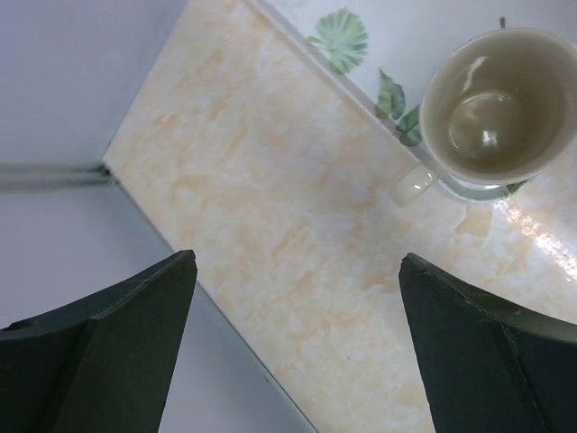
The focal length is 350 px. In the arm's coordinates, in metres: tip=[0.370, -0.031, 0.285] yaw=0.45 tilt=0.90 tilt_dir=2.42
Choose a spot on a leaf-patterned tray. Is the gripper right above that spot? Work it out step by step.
Leaf-patterned tray: at (381, 47)
Spot straight below the gripper: (407, 220)
Offset right in the image: about -0.024 m
Offset up in the image: about 0.182 m
Image right, in the arm's axes = (cos(yaw), sin(yaw)) = (cos(0.45), sin(0.45)) = (0.900, 0.435)
Image up, in the arm's axes = (-sin(yaw), cos(yaw)) = (-0.435, 0.900)
Move = offset right * image right + offset up * image up = -0.024 * (0.900, 0.435) + 0.182 * (-0.435, 0.900) = (-0.101, 0.153) m
New position = tip + move = (0.370, -0.031) + (-0.101, 0.153) = (0.269, 0.122) m
Distance to move = sqrt((-0.101)^2 + 0.153^2) = 0.183 m
Lined up (within 0.02 m)? 0.183 >= 0.02, so no
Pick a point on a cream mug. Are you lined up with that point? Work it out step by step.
Cream mug: at (498, 116)
Spot straight below the gripper: (407, 220)
Offset right in the image: about 0.084 m
Offset up in the image: about 0.100 m
Image right, in the arm's axes = (cos(yaw), sin(yaw)) = (cos(0.45), sin(0.45)) = (0.900, 0.435)
Image up, in the arm's axes = (-sin(yaw), cos(yaw)) = (-0.435, 0.900)
Move = offset right * image right + offset up * image up = 0.084 * (0.900, 0.435) + 0.100 * (-0.435, 0.900) = (0.032, 0.127) m
New position = tip + move = (0.370, -0.031) + (0.032, 0.127) = (0.402, 0.096) m
Distance to move = sqrt(0.032^2 + 0.127^2) = 0.131 m
Lined up (within 0.02 m)? 0.131 >= 0.02, so no
